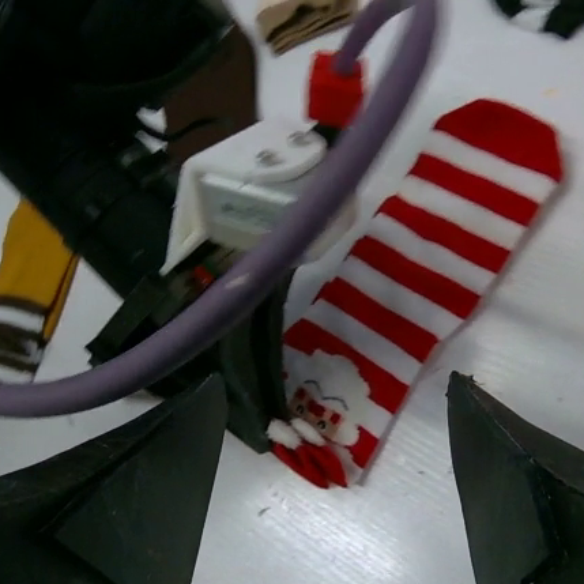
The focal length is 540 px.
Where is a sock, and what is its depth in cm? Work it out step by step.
Location: (430, 255)
Edge pixels: (284, 460), (525, 113)
Size in pixels = sqrt((525 - 284)^2 + (460 - 113)^2) = 422 px
Actual size ≈ 23.3 cm
Depth = focal length * actual size / size in pixels = 540 * 23.3 / 422 = 29.8 cm
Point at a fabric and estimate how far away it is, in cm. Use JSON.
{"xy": [12, 330], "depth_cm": 40.3}
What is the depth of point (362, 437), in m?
0.284
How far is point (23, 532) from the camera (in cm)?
6.1
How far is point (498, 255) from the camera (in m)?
0.285
